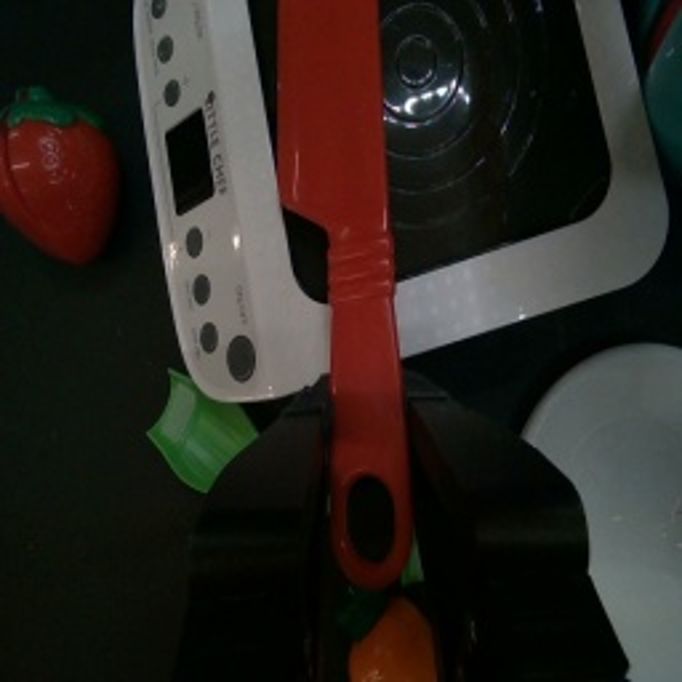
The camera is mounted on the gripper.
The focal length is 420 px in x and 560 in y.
pixel of the strawberry: 59,166
the red knife near 342,214 camera range: 4.9 inches
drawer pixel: Drawer not found
depth at the spot at 664,406: 6.1 inches
white kitchen scale (x, y): 400,201
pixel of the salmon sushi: Salmon sushi not found
